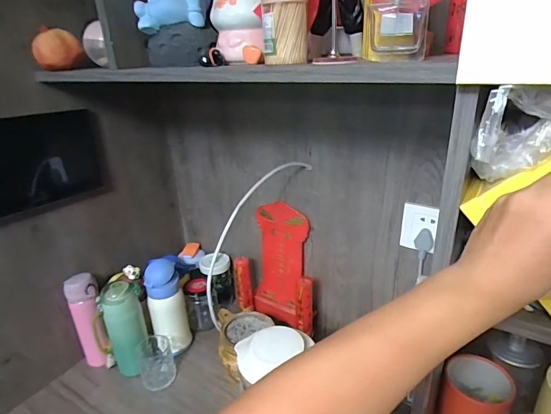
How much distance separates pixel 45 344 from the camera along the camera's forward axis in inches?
30.70

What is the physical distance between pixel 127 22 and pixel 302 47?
0.291 m

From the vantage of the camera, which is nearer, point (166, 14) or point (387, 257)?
point (166, 14)

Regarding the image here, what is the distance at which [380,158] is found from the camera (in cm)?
66.0

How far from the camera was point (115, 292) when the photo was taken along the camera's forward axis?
0.745m

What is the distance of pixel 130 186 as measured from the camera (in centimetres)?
86.7

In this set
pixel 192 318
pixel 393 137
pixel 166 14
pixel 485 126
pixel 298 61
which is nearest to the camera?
pixel 485 126

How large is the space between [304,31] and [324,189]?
1.293 feet

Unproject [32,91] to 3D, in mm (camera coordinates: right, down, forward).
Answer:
(-555, -263, 839)

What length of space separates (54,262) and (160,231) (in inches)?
11.16

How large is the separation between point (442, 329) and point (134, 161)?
76.4 cm

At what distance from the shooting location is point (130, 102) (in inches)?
29.96

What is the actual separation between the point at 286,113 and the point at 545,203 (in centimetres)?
52.0

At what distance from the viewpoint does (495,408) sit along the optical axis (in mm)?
564

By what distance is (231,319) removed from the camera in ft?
2.675

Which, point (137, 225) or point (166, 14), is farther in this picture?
point (137, 225)

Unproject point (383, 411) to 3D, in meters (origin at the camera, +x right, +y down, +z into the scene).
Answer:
(0.076, 0.143, 0.258)

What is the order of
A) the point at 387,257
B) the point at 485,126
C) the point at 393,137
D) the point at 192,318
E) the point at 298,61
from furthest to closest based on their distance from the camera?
the point at 192,318, the point at 387,257, the point at 393,137, the point at 298,61, the point at 485,126

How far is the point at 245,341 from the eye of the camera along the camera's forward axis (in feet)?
1.791

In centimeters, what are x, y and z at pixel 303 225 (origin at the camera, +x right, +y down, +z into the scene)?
(6.2, 4.2, 80.9)

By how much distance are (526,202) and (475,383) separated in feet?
1.688

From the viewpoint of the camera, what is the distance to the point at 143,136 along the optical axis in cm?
84.5

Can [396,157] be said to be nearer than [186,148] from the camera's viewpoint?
Yes
